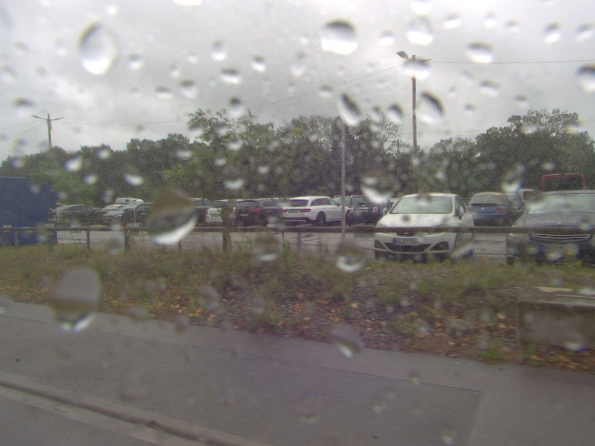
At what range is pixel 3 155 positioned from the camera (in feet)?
45.7

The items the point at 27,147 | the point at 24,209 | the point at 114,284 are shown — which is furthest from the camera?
the point at 24,209

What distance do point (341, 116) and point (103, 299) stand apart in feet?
15.7

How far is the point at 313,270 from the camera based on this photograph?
6.97m

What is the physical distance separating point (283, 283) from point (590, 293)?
148 inches

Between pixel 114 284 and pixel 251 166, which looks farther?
pixel 251 166

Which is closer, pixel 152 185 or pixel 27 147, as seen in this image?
pixel 27 147

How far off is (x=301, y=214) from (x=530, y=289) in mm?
17410

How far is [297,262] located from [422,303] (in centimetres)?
252

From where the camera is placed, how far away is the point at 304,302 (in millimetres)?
6392

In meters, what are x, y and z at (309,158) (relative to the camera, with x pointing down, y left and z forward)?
(-1.21, -0.25, 9.21)

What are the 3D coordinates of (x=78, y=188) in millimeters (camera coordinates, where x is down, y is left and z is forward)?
(-740, 4875, 10738)

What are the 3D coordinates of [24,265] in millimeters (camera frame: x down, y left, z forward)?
(777, 5197, 9225)

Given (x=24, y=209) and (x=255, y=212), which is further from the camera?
(x=255, y=212)

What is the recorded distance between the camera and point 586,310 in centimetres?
424

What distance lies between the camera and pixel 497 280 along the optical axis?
18.8 feet

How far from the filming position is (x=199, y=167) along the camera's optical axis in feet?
28.7

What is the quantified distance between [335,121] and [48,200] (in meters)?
13.1

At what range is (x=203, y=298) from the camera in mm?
6834

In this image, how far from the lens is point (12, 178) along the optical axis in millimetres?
16135

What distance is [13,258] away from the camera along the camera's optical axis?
413 inches

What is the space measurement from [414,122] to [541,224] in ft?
58.6

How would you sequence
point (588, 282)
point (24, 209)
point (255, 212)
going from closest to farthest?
1. point (588, 282)
2. point (24, 209)
3. point (255, 212)
